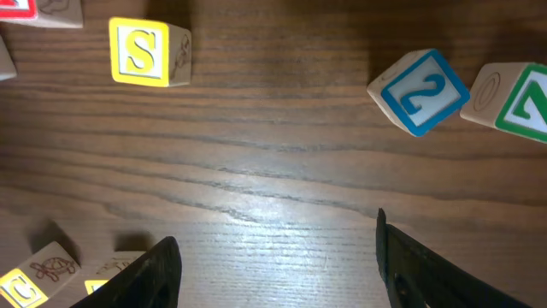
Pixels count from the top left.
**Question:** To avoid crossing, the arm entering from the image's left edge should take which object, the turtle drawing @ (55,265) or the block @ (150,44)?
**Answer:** the turtle drawing

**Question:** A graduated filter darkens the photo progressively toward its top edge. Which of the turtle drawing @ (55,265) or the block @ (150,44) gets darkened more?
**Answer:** the block

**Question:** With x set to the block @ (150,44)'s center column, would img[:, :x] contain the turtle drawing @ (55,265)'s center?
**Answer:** yes

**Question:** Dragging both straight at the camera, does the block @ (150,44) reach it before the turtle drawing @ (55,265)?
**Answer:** yes

